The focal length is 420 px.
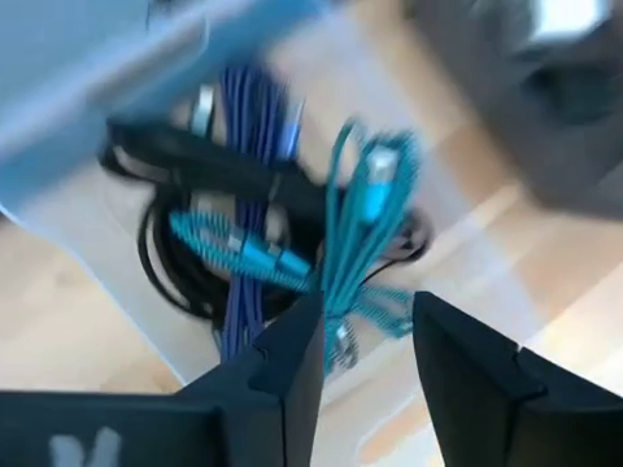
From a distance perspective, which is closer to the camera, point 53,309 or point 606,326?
point 53,309

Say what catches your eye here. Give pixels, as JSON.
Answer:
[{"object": "teal cable", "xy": [360, 214]}, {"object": "black cable", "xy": [155, 261]}]

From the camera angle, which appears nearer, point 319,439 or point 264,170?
point 264,170

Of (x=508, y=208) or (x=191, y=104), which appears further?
(x=508, y=208)

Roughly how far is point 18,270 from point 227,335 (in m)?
0.114

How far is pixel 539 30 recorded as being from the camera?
230 millimetres

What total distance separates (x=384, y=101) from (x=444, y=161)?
50 mm

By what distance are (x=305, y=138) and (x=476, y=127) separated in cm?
10.6

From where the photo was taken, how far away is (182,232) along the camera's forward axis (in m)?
0.161

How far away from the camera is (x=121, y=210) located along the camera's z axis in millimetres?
218

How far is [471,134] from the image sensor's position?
0.830ft

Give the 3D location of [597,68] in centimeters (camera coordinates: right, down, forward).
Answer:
(16.0, -9.2, 23.1)

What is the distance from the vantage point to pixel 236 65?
19.1cm

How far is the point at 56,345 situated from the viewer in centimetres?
21.5

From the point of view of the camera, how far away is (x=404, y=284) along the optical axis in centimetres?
25.0

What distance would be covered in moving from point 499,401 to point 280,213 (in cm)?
12.8

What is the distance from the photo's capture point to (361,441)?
249mm

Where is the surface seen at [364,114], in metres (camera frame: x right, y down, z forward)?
(0.030, -0.068, 0.240)
